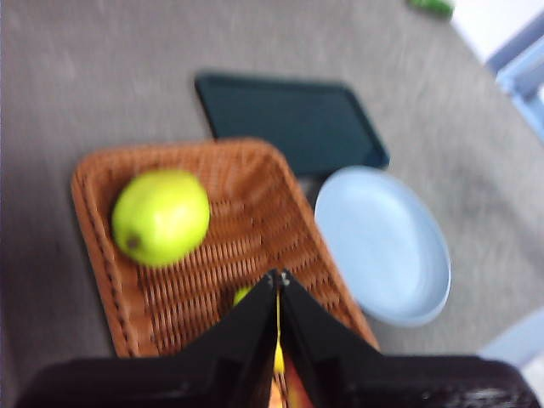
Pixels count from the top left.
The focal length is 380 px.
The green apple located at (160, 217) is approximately 2.9 inches in width.
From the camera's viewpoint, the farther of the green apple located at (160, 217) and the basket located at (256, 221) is the basket.
